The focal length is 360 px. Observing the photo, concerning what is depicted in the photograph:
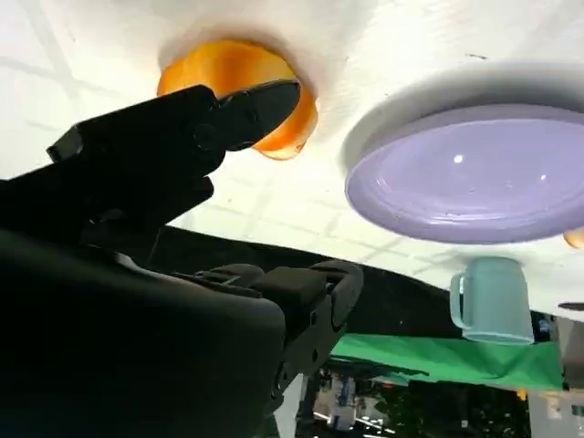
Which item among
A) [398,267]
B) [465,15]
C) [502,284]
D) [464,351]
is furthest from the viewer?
[464,351]

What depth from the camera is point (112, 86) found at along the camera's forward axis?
0.251 metres

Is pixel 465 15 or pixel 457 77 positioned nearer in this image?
pixel 465 15

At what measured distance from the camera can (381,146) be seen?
225 mm

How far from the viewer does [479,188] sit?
11.65 inches

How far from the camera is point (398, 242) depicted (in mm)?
445

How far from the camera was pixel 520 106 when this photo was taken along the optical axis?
0.629 feet

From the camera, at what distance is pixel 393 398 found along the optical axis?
167.04 inches

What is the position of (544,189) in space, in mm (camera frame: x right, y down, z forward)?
(198, -26, 279)

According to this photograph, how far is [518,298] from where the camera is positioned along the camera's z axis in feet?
1.359

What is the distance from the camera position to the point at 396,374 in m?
1.290

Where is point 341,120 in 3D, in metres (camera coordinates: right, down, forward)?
(0.034, -0.071, 0.249)

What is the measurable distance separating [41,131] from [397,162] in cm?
31.5

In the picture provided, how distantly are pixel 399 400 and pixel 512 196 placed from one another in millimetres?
4593

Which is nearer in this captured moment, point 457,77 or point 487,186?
point 457,77

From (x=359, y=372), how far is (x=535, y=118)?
1269 mm

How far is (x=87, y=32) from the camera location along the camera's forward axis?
209mm

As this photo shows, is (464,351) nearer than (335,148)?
No

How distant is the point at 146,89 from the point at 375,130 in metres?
0.164

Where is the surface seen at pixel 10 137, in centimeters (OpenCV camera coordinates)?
(-27.1, -8.2, 34.0)

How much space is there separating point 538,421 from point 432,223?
2.640 meters

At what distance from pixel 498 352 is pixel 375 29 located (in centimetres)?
104.1

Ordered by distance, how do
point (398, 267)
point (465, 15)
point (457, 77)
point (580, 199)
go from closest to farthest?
point (465, 15) < point (457, 77) < point (580, 199) < point (398, 267)
